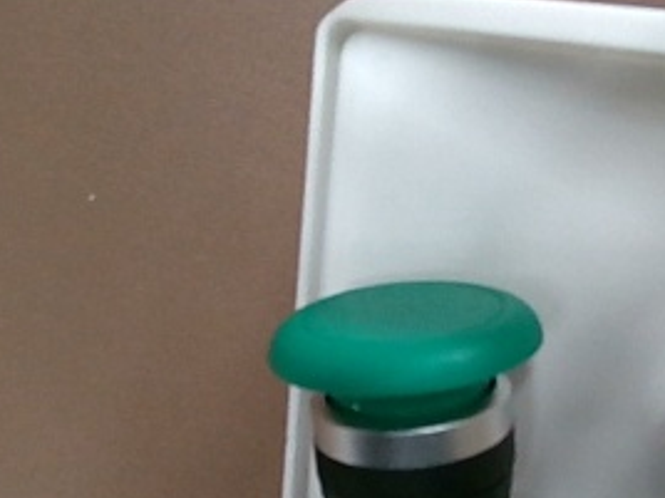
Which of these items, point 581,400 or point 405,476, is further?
point 581,400

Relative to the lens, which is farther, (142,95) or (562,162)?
(142,95)

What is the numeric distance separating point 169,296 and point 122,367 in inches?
0.95

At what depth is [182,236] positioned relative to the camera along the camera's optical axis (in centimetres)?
25.1

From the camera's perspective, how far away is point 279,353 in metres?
0.134

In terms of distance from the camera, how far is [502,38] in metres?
0.146

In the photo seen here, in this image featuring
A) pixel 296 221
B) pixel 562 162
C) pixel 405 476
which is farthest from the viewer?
pixel 296 221

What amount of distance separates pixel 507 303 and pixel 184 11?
13.5cm

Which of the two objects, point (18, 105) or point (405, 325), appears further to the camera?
point (18, 105)

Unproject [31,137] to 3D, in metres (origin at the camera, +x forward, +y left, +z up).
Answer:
(0.253, 0.073, 0.027)

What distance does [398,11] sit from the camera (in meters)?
0.150

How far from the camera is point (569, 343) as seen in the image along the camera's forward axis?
0.160 meters

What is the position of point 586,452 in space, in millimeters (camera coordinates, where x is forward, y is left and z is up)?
(166, -45, -36)

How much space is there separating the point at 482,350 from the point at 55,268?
0.526ft

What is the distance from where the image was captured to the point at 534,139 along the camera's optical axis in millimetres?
149

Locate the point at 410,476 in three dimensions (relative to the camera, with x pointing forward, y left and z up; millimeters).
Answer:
(128, -11, -31)

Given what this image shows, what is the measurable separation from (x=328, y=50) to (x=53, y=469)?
0.541 ft

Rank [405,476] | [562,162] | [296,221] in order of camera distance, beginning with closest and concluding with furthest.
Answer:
[405,476], [562,162], [296,221]

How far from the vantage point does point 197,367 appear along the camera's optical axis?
25.8cm

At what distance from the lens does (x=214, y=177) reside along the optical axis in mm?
247

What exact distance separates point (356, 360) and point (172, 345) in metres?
0.139

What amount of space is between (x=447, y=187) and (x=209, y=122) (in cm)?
10.3

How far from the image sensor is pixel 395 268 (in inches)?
6.30
